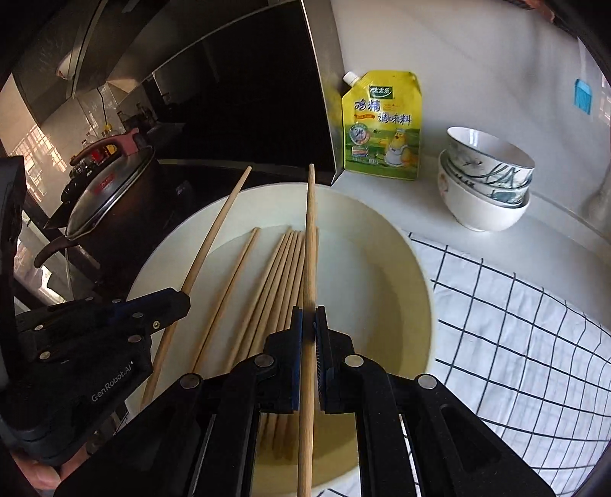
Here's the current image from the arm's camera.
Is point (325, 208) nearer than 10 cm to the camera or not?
No
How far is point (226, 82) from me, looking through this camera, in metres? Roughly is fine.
0.30 m from the camera.
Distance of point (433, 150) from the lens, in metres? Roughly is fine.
It's roughly 0.30 m from the lens.
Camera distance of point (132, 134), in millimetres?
Maybe 232 mm.
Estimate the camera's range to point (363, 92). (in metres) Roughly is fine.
The camera is 0.28 m from point (363, 92).
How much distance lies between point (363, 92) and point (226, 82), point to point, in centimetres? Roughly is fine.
I get 23 cm.
